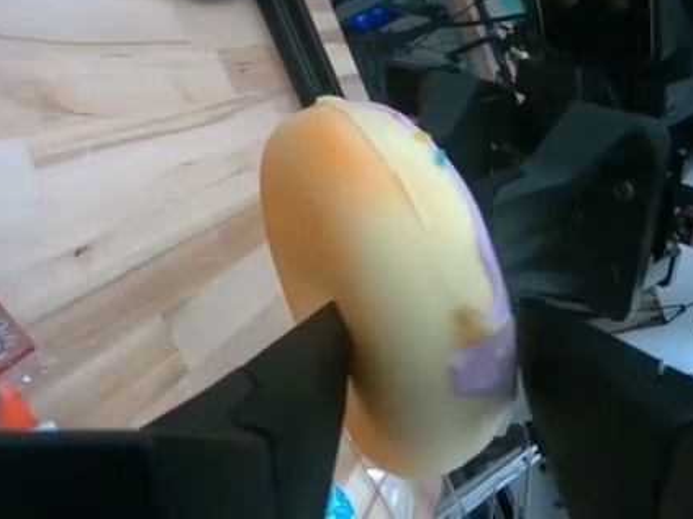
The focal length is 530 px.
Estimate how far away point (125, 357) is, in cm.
32.0
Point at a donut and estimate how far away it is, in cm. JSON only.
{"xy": [379, 239], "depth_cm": 9.6}
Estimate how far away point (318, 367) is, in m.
0.076
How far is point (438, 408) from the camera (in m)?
0.099
